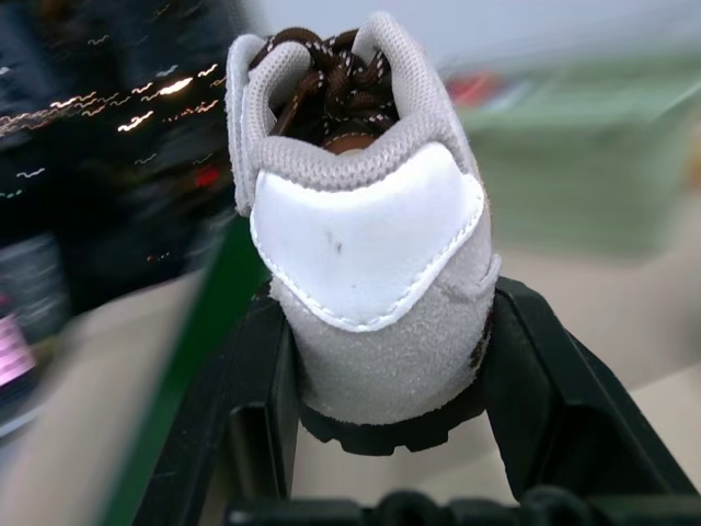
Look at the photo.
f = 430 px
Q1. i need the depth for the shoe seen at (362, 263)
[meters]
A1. ~0.064m

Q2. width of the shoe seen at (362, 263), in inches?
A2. ~1.5in

